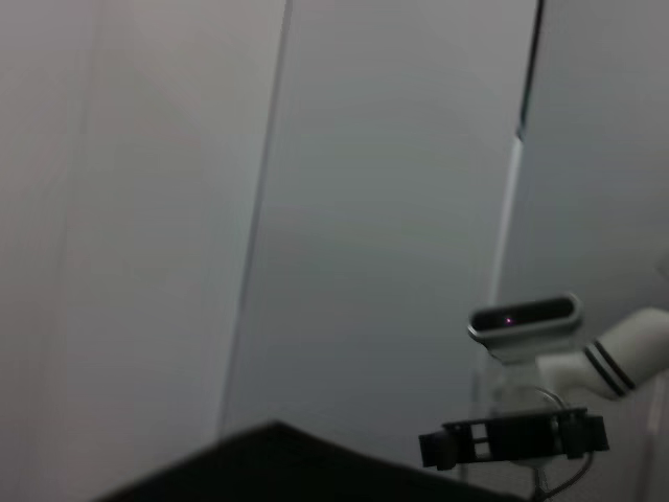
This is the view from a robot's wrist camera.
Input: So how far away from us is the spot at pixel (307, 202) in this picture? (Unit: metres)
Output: 0.96 m.
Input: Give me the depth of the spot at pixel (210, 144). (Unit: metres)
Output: 0.87 m.
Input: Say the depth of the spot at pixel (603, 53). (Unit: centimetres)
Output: 140 cm.
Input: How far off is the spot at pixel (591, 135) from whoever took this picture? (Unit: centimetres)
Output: 139 cm.
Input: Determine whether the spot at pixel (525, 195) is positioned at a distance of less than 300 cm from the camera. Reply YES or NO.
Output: YES.
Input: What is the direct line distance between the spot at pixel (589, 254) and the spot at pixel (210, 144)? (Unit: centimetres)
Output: 90 cm.
